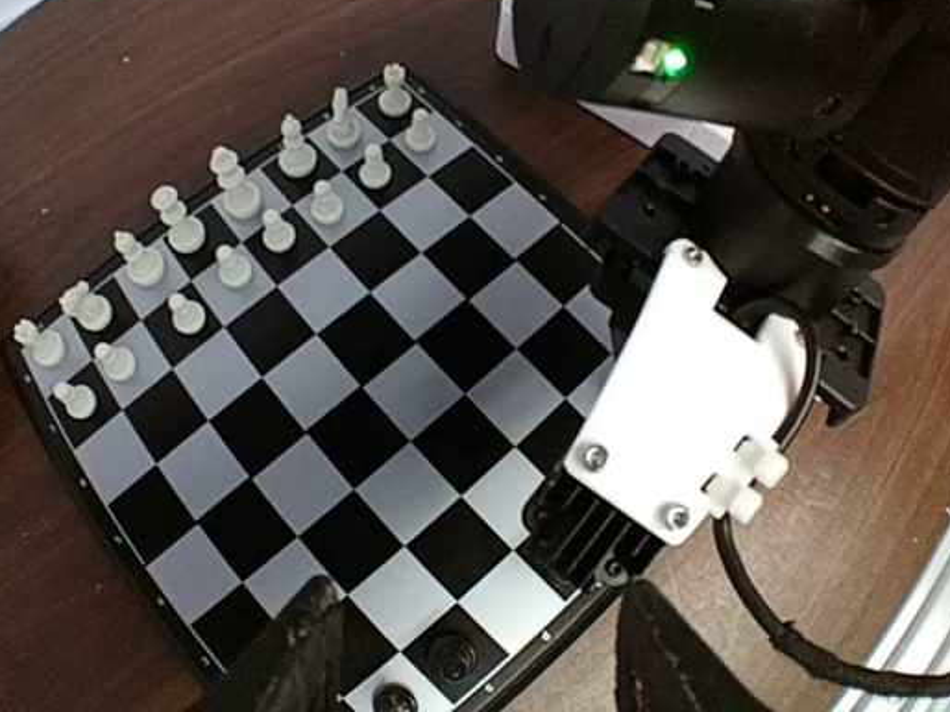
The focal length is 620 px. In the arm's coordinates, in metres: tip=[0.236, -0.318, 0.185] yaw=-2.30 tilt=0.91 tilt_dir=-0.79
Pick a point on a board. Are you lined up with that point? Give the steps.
Board: pixel (357, 426)
Where the gripper would land, going straight down: (449, 595)
Error right in the image ≈ -0.040 m
Error up in the image ≈ 0.070 m
Image right, in the arm's axes = (cos(yaw), sin(yaw)) = (cos(-2.30), sin(-2.30)) = (-0.666, -0.746)
Image up, in the arm's axes = (-sin(yaw), cos(yaw)) = (0.746, -0.666)
Move = error right * image right + error up * image up = -0.040 * (-0.666, -0.746) + 0.070 * (0.746, -0.666) = (0.079, -0.017) m
Target = tip + move = (0.236, -0.318) + (0.079, -0.017) = (0.315, -0.335) m
Length of the move = sqrt(0.079^2 + (-0.017)^2) = 0.081 m
Lined up (within 0.02 m)? 0.081 >= 0.02, so no
